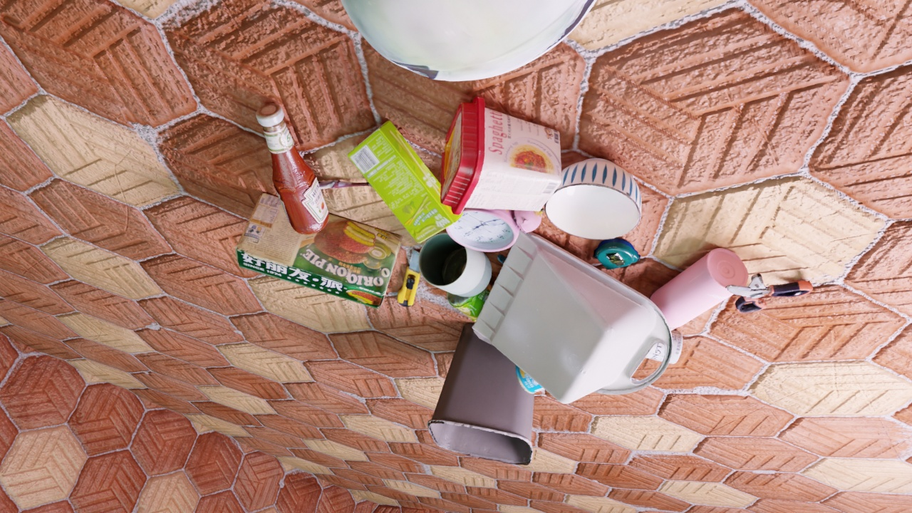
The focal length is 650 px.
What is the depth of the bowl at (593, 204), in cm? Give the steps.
Endpoints: (544, 206), (641, 206)
Physical size ≈ 12.0 cm
Size in the image = 641 − 544 = 97 px
Depth = focal length × physical size / size in the image = 650 × 12.0 / 97 = 80.4 cm
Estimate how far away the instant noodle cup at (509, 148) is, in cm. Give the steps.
Endpoints: (441, 168), (562, 168)
Physical size ≈ 14.3 cm
Size in the image = 562 − 441 = 121 px
Depth = focal length × physical size / size in the image = 650 × 14.3 / 121 = 76.8 cm
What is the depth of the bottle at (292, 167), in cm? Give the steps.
Endpoints: (263, 106), (318, 231)
Physical size ≈ 19.2 cm
Size in the image = √((318 − 263)² + (231 − 106)²) = 137 px
Depth = focal length × physical size / size in the image = 650 × 19.2 / 137 = 91.1 cm
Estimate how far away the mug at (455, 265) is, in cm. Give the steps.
Endpoints: (420, 249), (488, 285)
Physical size ≈ 11.8 cm
Size in the image = √((488 − 420)² + (285 − 249)²) = 77 px
Depth = focal length × physical size / size in the image = 650 × 11.8 / 77 = 99.6 cm
